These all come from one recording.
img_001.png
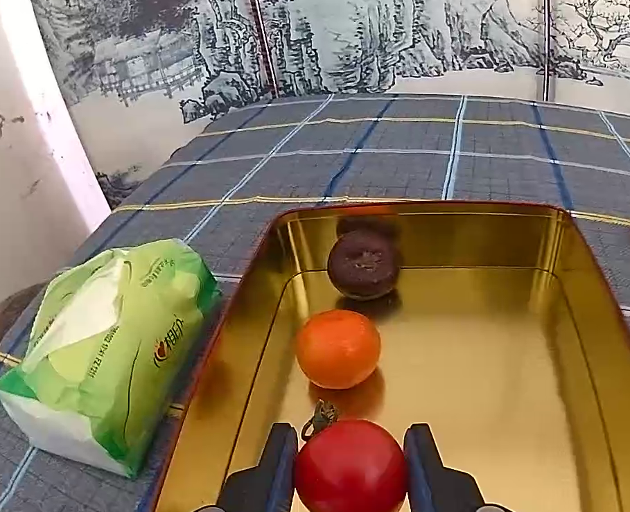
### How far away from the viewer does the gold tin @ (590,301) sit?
17.8 cm

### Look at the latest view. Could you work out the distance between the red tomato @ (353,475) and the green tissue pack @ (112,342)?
13.7 cm

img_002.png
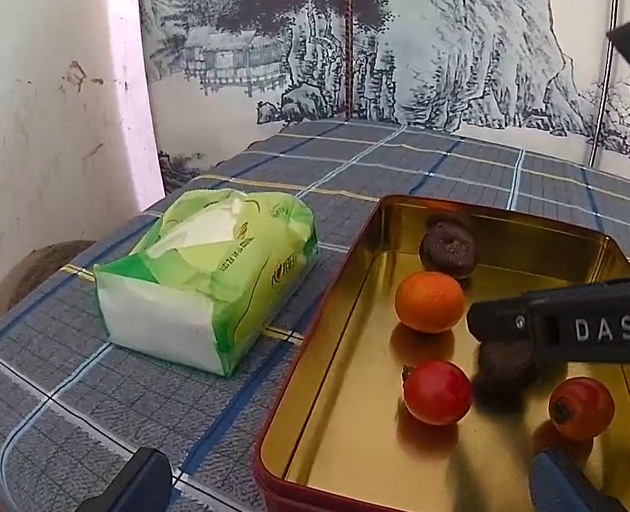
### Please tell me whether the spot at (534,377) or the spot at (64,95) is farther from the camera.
the spot at (64,95)

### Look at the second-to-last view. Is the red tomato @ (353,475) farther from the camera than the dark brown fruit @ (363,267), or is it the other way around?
the dark brown fruit

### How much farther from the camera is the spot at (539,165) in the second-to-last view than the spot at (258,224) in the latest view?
12.1 cm

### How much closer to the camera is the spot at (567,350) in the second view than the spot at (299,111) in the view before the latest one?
51.7 cm

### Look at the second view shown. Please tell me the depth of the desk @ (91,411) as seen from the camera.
19.6 cm

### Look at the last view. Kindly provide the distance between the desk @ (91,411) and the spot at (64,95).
86.8 cm

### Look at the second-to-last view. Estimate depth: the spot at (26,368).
17.1 cm

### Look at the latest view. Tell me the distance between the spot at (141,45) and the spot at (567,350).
105.1 cm

